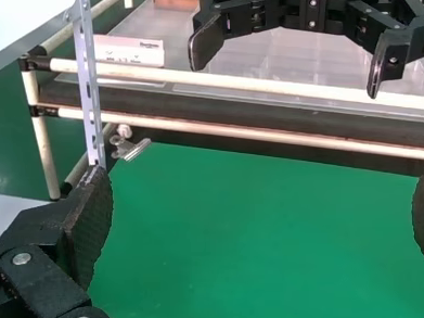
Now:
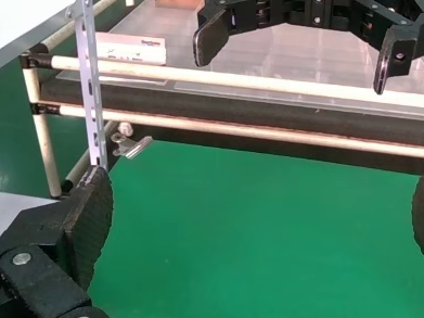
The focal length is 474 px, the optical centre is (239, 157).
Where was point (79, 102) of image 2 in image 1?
[78, 104]
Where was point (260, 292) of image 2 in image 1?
[258, 294]
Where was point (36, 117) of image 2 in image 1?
[35, 119]
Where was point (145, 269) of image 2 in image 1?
[144, 271]
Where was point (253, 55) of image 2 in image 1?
[251, 57]
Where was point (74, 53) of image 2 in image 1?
[72, 56]
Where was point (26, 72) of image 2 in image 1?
[25, 74]
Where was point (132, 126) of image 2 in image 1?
[131, 128]
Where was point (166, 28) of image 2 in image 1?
[164, 30]
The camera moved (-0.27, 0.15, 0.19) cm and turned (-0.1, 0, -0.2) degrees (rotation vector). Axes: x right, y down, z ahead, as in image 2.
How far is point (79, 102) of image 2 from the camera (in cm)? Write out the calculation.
Same point in image 1: (78, 104)
Lens distortion: small
Corrected for the turn = (78, 104) rotated by (0.1, 0, 0.2) degrees = (78, 103)
Shift in x = 78 - 79 = -1 px, too small to triangulate
Estimated depth: about 104.8 cm
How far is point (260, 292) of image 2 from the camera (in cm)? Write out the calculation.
Same point in image 1: (258, 294)
Lens distortion: small
Corrected for the turn = (258, 294) rotated by (0.1, 0, 0.2) degrees = (258, 293)
Shift in x = 258 - 260 = -2 px, too small to triangulate
Estimated depth: about 58.3 cm
